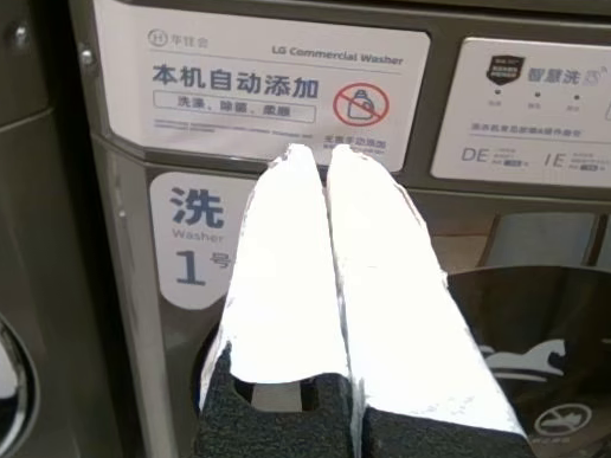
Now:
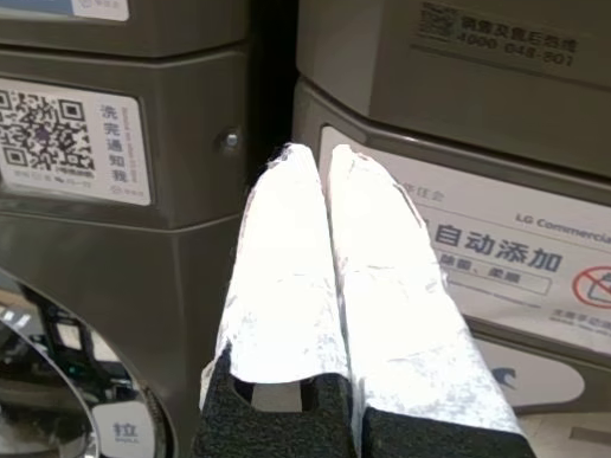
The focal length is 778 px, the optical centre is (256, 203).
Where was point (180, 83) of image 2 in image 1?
out of view
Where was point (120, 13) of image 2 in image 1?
out of view
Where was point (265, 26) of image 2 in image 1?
out of view
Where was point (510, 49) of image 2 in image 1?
out of view
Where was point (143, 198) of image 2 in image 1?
out of view
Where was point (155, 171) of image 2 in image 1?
out of view
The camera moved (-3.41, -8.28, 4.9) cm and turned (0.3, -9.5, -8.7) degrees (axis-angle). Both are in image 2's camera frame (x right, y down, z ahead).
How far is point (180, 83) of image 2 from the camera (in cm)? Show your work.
Same point in image 1: out of view, so can't triangulate
Estimated depth ≈ 42.1 cm
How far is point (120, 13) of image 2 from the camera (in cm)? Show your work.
Same point in image 1: out of view, so can't triangulate
Estimated depth ≈ 38.5 cm
